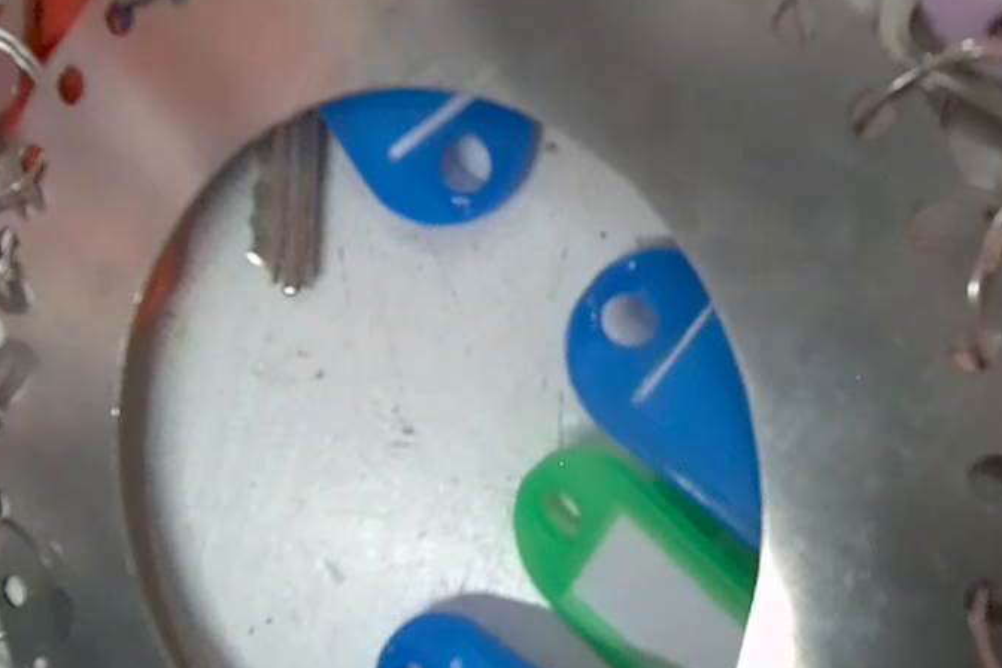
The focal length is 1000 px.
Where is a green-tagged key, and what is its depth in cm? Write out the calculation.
Position in the image: (646, 576)
Endpoints: (583, 635), (704, 513)
Span in the image = sqrt((704 - 583)^2 + (635 - 513)^2) = 172 px
Real span: about 2.1 cm
Distance from the camera = focal length * real span / span in the image = 1000 * 2.1 / 172 = 12.2 cm
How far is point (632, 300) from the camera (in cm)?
11.2
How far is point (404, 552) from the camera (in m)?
0.129
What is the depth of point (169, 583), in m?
0.138
